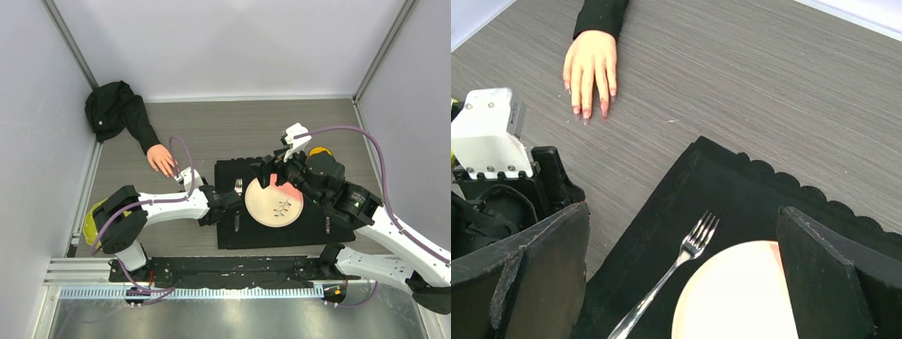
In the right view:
The estimated depth of the spot at pixel [505, 271] from the camera is 0.085 m.
In camera coordinates, the silver metal fork at [663, 275] has a depth of 0.443 m.
The estimated distance from the silver metal fork at [663, 275] to the spot at pixel [810, 251] is 0.353 m.
The distance from the camera to the spot at pixel [822, 4] minus the distance to the spot at pixel [748, 267] comes out to 0.211 m.
The spot at pixel [699, 47] lies at roughly 0.618 m from the camera.
The estimated depth of the spot at pixel [810, 251] from the camera is 0.110 m.
